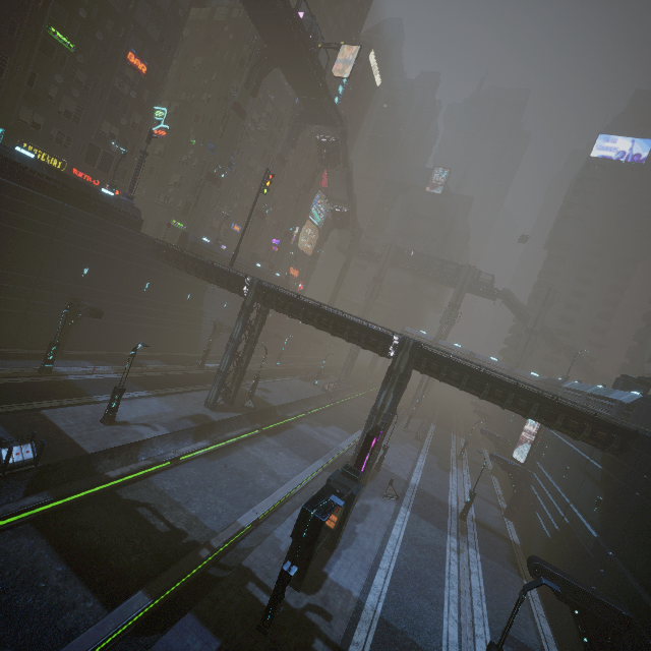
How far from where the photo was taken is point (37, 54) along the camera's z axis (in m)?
27.5

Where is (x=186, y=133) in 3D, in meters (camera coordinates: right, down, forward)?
(-19.42, -26.82, 45.53)

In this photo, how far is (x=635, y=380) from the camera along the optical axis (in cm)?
2583

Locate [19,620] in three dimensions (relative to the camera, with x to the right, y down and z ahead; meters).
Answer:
(-9.81, 9.48, 10.45)

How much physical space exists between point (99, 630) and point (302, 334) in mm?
59493

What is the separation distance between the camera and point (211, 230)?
5203 centimetres

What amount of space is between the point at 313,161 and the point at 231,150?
67.1 ft

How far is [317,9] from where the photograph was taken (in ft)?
178

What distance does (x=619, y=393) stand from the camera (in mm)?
22422

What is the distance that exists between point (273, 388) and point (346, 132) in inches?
1600

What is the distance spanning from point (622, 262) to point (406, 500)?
73.8m

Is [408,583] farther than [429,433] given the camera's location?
No

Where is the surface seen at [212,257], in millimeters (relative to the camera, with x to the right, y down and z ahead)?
(-14035, -8371, 40281)

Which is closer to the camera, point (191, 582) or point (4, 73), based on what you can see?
point (191, 582)

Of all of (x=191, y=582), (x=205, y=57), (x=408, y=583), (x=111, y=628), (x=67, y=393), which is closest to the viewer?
(x=111, y=628)

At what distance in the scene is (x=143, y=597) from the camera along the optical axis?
38.8 feet

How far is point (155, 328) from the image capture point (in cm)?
3588

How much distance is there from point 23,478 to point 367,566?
17.1 meters

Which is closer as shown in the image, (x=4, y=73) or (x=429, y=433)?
(x=4, y=73)

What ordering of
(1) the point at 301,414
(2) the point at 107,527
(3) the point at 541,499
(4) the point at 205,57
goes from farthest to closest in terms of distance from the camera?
(4) the point at 205,57
(1) the point at 301,414
(3) the point at 541,499
(2) the point at 107,527

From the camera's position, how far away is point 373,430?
1959 centimetres

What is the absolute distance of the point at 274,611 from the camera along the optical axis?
11.8 metres

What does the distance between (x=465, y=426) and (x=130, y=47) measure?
76.2m
